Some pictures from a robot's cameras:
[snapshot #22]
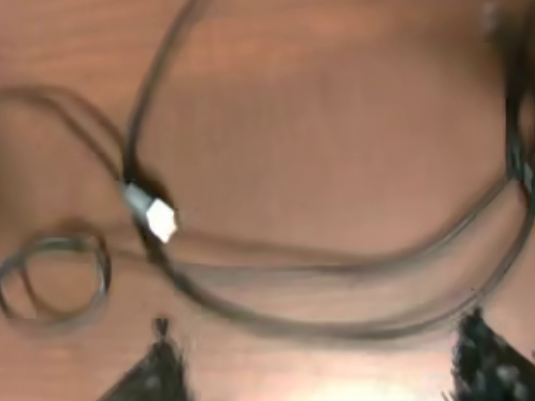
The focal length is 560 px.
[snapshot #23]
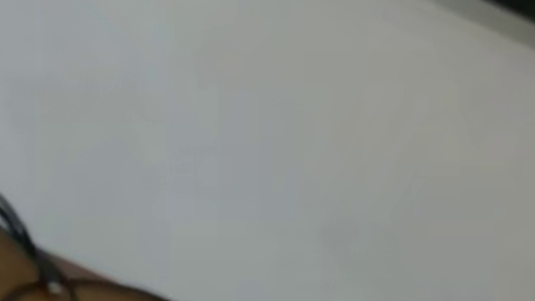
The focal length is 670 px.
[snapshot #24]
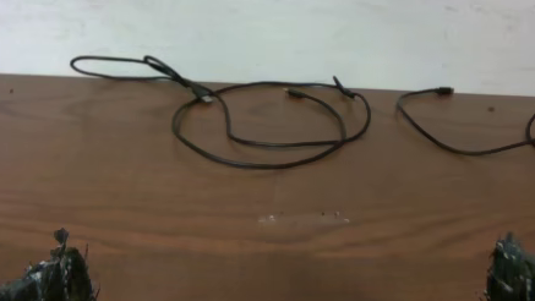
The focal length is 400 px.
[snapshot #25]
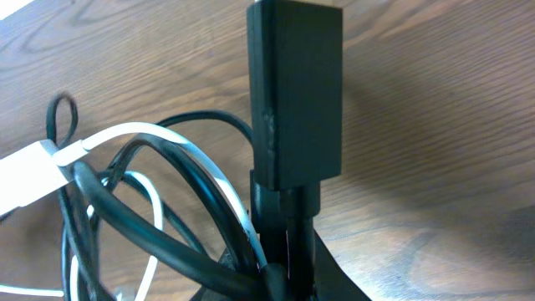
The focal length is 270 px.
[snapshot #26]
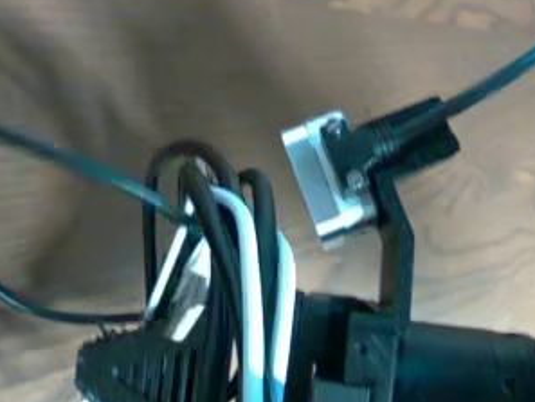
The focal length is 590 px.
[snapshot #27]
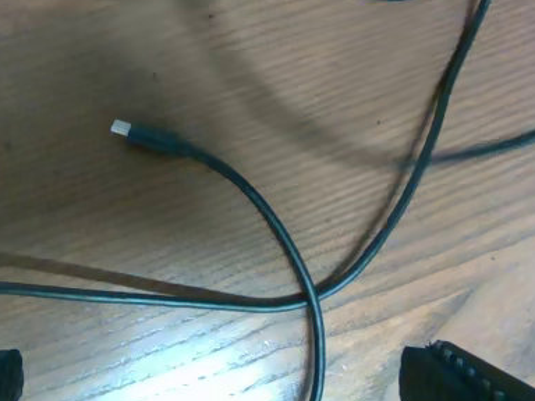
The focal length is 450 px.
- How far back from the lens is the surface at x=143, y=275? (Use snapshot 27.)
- The depth is 0.183 m.
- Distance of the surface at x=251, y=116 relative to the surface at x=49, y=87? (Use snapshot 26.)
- My estimate is 0.131 m.
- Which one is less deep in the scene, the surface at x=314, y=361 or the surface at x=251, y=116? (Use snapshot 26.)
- Going with the surface at x=314, y=361.
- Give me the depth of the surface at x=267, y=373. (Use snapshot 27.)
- It's about 0.195 m away.
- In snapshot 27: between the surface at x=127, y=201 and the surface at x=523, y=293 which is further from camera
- That's the surface at x=523, y=293.
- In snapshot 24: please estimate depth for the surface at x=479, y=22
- I'd estimate 0.586 m.
